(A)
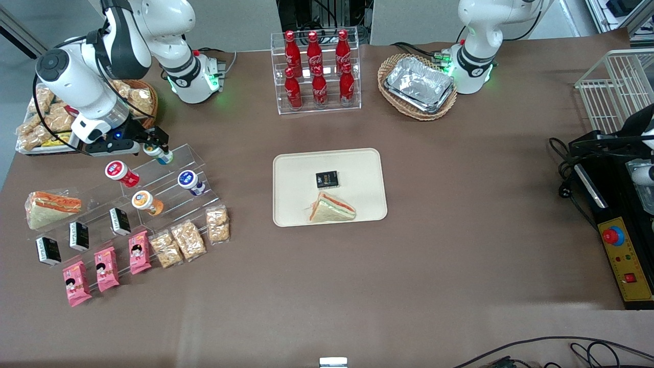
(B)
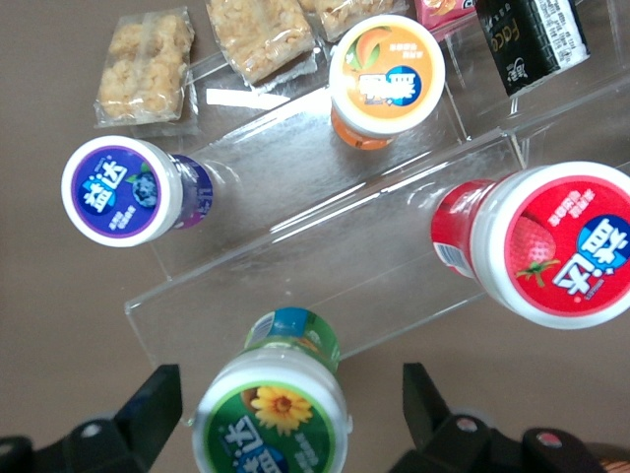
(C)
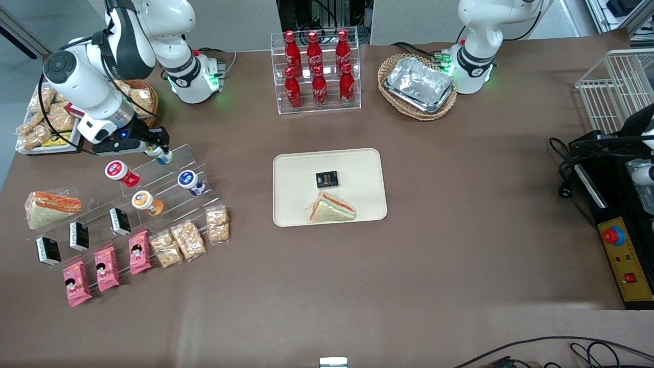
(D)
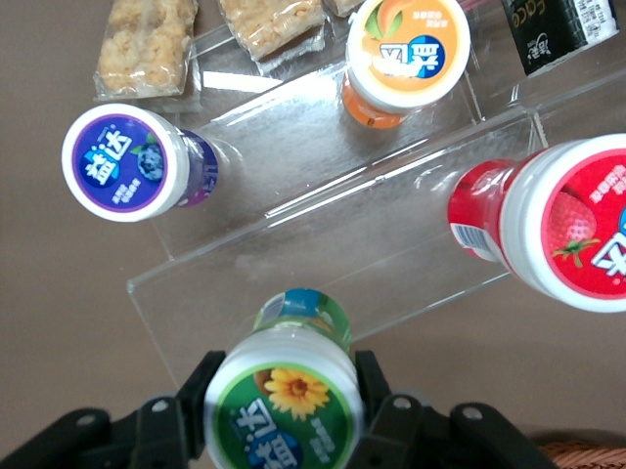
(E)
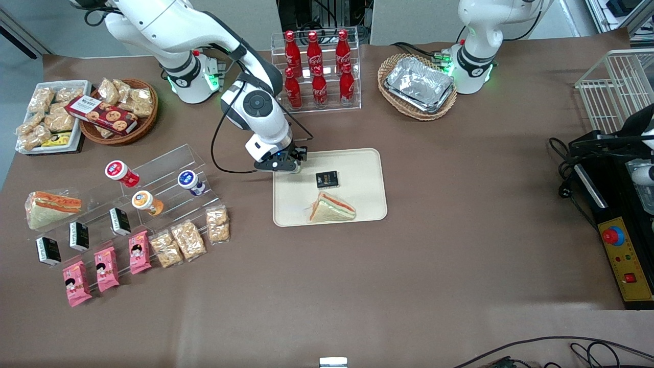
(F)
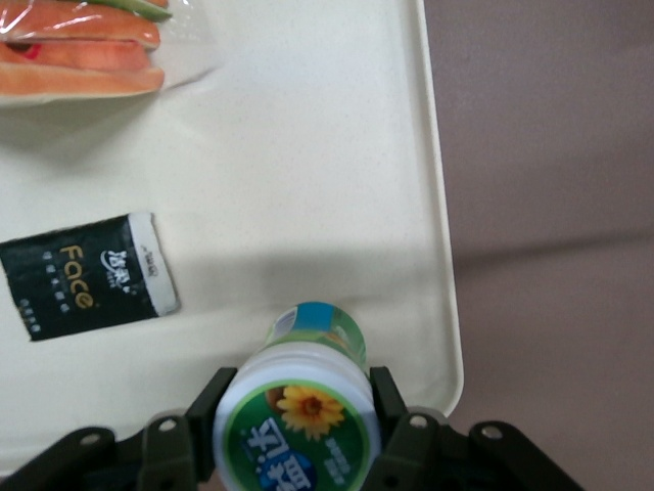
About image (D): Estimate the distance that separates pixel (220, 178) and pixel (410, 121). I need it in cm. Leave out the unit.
17.7
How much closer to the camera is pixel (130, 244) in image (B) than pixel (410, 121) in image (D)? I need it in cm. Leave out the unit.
14.3
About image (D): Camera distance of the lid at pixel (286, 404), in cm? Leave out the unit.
11.8
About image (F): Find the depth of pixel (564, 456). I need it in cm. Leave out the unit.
22.7
